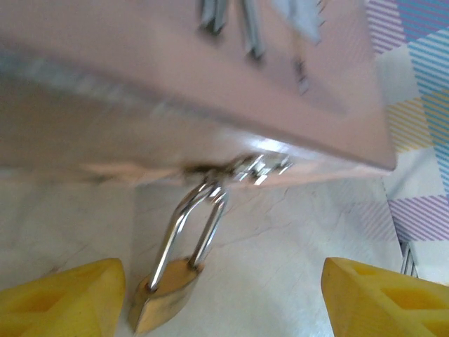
Question: Shifting the padlock at (165, 298) which way, right or left in the camera view, would widen the horizontal gap between it and the clasp at (242, 167)?
Answer: left

Question: To have a horizontal scan of the image reach the padlock at (165, 298) only after the clasp at (242, 167), should it begin at the left or right edge?
Answer: right

Question: Assuming the thin silvery shackle at (193, 225) and the clasp at (242, 167) were identical in real size, which would cover more pixels, the clasp at (242, 167) or the thin silvery shackle at (193, 225)?
Answer: the clasp

Question: Is the claim 'the thin silvery shackle at (193, 225) is nearer the camera than the clasp at (242, 167)' true?
Answer: no

